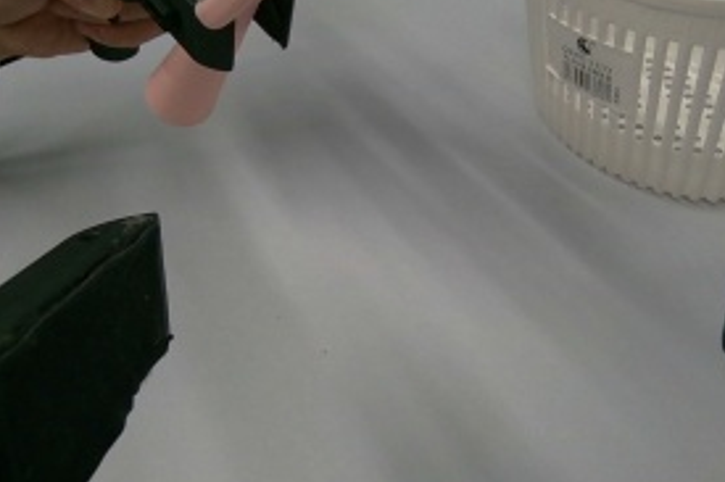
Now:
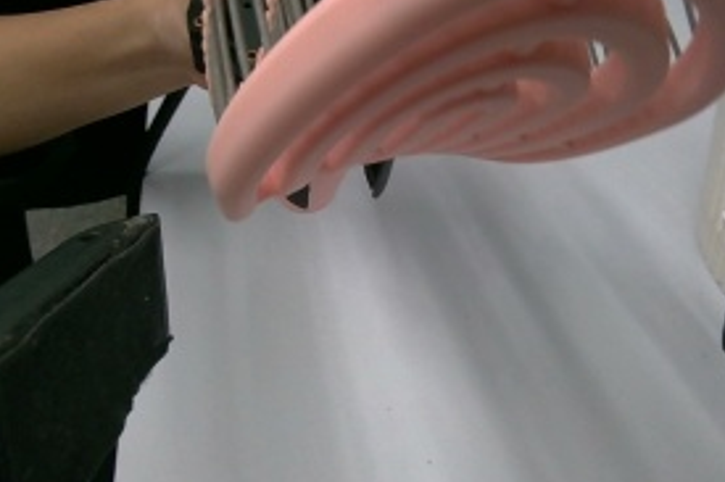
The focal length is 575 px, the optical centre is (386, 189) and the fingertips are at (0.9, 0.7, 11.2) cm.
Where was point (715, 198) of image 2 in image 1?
[538, 54]
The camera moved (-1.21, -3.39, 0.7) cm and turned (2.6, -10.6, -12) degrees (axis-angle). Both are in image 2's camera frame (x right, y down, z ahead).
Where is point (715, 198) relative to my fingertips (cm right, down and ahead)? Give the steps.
Same point in image 1: (538, 54)
Lens distortion: small
Without the rotation = (538, 54) rotated by (-2.6, 10.6, 12) degrees = (681, 120)
Shift in y = 120 − 198 = -78 px
Pixels from centre = 120 − 189 = -69 px
Depth = (focal length × move down − pixels from centre × move ahead) / shift = (575 × (-3.39) − (-69) × 0.7) / (-78) = (-1949.25 − (-48.3)) / (-78) = -1900.95 / (-78) = 24.4 cm
Right of the camera = (x − centre x) × depth / focal length = (715 − 386) × 24.4 / 575 = 14.0 cm
Down from the camera = (y − centre y) × depth / focal length = (198 − 189) × 24.4 / 575 = 0.4 cm
From the fingertips = (right, down, depth) − fingertips = (14.0, 0.4, 24.4) − (0.9, 0.7, 11.2) = (13.1, -0.3, 13.2) cm
If I closed now, would that point be between the fingertips? no
